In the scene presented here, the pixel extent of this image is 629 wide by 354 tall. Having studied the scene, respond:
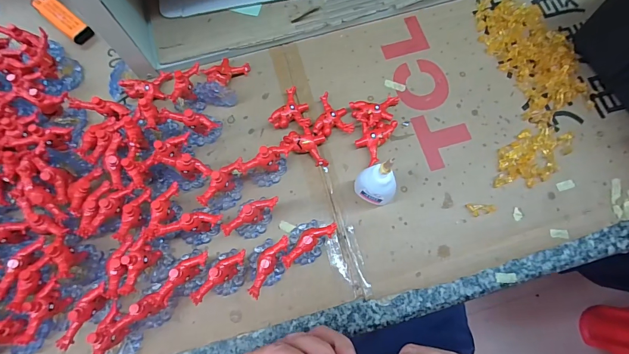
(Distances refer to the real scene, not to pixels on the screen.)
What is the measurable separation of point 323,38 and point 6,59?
0.307 m

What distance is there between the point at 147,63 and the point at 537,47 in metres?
0.395

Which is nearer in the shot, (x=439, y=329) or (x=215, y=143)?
(x=215, y=143)

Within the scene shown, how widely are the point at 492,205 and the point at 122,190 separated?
12.80 inches

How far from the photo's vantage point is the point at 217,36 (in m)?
0.356

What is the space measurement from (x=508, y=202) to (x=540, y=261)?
2.27 inches

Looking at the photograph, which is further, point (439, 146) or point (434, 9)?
point (434, 9)

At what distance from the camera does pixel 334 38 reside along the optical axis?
1.213 feet

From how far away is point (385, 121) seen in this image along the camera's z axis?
12.96 inches

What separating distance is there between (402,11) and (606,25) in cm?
18.3

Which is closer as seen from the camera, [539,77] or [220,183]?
[220,183]

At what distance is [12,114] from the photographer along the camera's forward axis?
311 mm

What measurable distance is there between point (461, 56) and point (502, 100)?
62 mm

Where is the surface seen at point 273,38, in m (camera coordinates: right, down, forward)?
(-0.044, -0.147, 0.358)

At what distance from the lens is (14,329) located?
0.262m

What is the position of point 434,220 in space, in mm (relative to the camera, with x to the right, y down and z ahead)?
(110, 40, 309)

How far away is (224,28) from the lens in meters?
0.358

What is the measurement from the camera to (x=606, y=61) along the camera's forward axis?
12.69 inches

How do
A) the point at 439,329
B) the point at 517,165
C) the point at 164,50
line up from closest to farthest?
1. the point at 517,165
2. the point at 164,50
3. the point at 439,329

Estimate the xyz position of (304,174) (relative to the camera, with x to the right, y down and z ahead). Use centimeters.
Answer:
(-1.0, -0.2, 32.5)

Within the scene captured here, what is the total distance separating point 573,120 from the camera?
1.089ft

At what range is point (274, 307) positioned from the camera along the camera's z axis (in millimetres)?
292

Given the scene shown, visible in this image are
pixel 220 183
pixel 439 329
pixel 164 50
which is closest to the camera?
pixel 220 183
